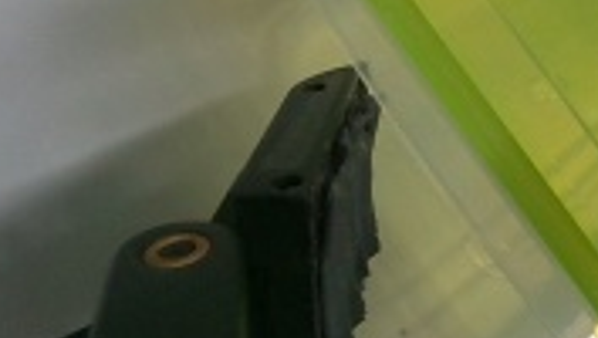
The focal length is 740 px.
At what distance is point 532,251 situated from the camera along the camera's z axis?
0.276ft

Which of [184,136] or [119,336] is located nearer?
[119,336]

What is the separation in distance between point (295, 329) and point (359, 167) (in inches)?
0.94

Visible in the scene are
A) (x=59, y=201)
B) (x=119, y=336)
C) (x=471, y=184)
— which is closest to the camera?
(x=119, y=336)

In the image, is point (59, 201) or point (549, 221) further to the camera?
point (59, 201)

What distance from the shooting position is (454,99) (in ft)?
0.282

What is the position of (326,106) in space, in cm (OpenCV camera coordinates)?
(0.4, -0.8, 9.2)

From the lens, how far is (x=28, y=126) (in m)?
0.127

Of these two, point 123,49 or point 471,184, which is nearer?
point 471,184

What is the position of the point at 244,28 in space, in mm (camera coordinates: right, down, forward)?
(-10, -28, 150)

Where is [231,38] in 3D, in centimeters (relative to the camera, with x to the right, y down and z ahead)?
(-1.3, -2.6, 14.8)

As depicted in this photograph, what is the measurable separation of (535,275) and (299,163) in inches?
1.25

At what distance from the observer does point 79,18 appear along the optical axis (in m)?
0.138

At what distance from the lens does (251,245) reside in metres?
0.077

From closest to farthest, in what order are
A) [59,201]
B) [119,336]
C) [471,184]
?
[119,336]
[471,184]
[59,201]

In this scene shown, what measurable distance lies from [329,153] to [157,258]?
0.069 feet

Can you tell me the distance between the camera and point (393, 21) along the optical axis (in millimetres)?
87

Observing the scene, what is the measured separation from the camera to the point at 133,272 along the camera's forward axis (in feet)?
0.238

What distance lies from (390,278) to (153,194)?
0.149ft

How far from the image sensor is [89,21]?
0.453 feet

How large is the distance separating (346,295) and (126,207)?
52mm

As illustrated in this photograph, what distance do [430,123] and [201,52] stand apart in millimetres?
67

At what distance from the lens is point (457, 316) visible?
14.2 cm
